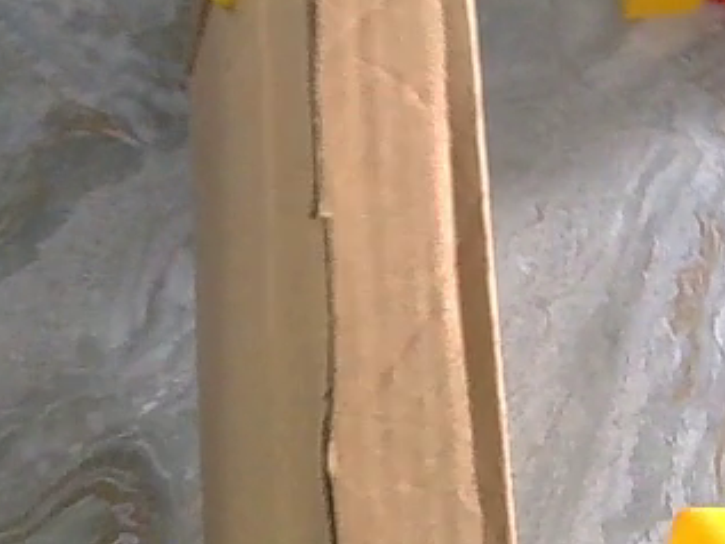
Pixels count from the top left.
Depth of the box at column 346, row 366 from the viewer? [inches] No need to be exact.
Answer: 7 in.
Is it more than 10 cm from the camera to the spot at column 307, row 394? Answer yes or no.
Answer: Yes.
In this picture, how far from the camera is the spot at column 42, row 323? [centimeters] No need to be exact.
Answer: 37 cm.
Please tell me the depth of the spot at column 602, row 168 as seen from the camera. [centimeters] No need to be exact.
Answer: 38 cm.
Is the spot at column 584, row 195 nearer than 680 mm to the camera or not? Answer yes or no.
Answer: Yes.
